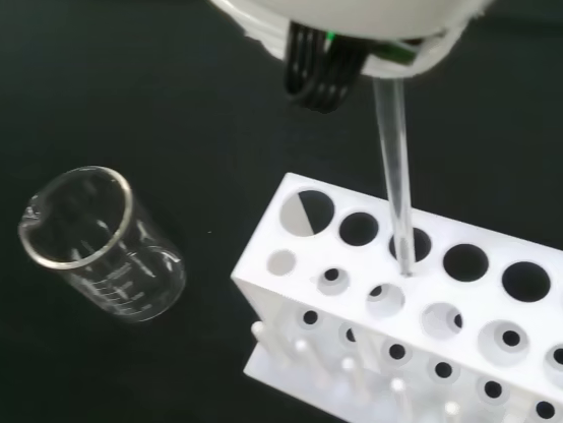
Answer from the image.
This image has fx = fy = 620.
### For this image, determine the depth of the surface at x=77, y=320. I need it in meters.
0.446 meters

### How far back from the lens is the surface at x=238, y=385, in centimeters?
39.5 centimeters

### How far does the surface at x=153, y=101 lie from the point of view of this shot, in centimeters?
54.2 centimeters

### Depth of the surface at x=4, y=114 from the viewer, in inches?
22.6 inches

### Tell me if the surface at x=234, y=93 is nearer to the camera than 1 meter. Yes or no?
yes

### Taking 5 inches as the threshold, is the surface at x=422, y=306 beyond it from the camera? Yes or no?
yes

